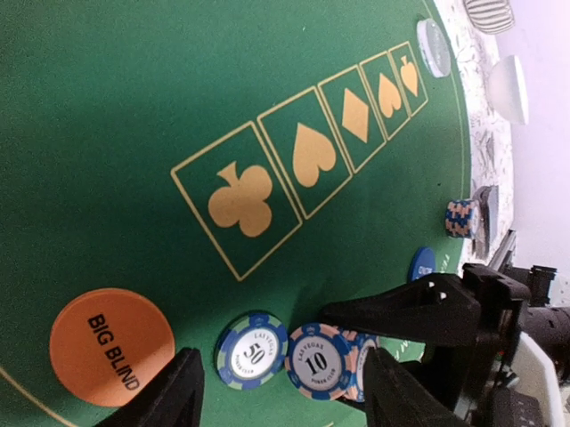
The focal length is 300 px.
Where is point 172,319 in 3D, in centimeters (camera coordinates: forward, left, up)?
(10.8, 4.3, -4.3)

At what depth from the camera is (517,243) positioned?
66.4cm

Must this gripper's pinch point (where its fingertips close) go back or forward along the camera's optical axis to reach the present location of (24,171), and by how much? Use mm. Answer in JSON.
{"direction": "back", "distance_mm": 21}

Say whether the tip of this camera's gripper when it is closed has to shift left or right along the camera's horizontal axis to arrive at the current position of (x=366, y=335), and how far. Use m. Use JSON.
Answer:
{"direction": "right", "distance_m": 0.041}

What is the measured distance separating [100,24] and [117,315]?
10.5 cm

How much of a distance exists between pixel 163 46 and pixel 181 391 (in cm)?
11.8

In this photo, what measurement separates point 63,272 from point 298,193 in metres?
0.107

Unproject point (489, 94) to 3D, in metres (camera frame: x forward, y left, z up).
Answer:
(0.394, -0.339, 0.189)

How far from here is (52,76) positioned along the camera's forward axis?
0.075m

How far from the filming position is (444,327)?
119 mm

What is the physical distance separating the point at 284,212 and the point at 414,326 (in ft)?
0.270

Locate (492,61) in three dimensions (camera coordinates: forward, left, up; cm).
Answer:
(46.1, -42.1, 29.8)

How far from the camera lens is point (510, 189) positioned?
0.569 meters

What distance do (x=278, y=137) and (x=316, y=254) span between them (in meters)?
0.063

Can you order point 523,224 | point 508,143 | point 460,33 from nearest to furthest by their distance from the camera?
point 460,33, point 508,143, point 523,224

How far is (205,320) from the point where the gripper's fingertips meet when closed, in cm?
4.0

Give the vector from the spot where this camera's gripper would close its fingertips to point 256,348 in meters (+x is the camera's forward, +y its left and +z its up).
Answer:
(0.037, 0.012, -0.012)

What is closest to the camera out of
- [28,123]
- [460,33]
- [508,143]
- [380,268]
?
[28,123]

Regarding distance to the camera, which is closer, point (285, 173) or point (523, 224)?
point (285, 173)

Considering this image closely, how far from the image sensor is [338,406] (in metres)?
0.181

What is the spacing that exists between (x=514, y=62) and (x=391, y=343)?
1.470 feet

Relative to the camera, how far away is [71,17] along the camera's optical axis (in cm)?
7.5

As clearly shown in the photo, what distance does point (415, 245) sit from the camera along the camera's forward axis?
0.750 ft

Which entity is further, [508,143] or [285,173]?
[508,143]

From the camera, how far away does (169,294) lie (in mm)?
107

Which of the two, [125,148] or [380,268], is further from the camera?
[380,268]

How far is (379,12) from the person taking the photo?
0.188 metres
